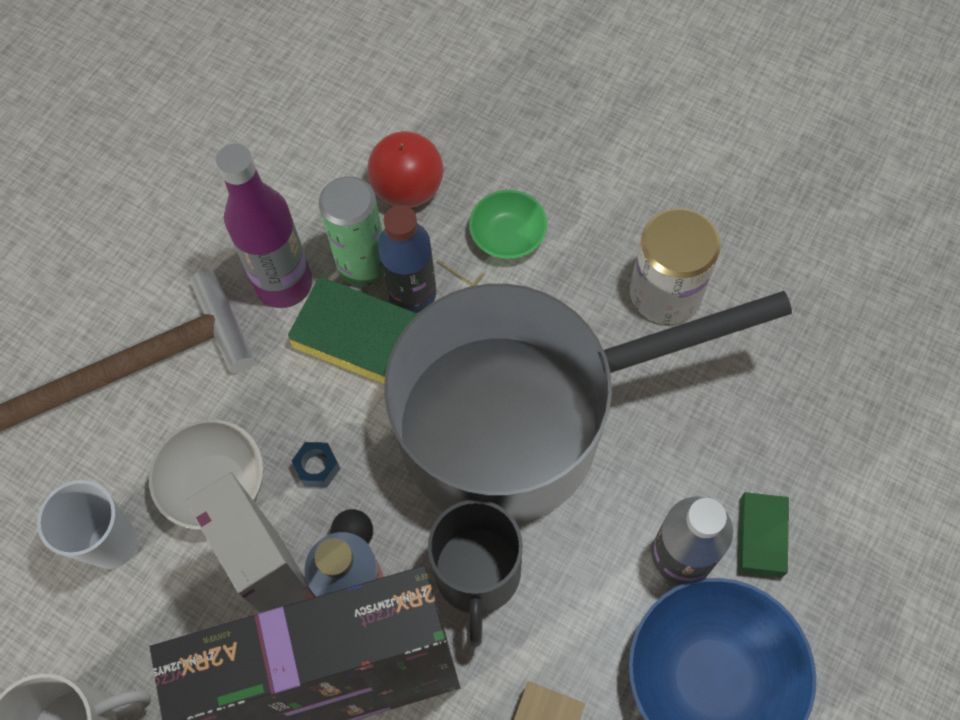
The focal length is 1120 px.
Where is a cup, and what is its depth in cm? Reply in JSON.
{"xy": [85, 524], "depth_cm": 103.5}
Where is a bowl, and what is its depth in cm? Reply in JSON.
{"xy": [721, 656], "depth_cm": 99.8}
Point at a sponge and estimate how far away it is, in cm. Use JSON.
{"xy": [349, 328], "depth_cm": 110.3}
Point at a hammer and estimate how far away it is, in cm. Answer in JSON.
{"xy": [143, 355], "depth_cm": 110.1}
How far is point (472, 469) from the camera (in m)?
1.070
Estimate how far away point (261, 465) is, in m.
1.041
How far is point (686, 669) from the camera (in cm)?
99.4
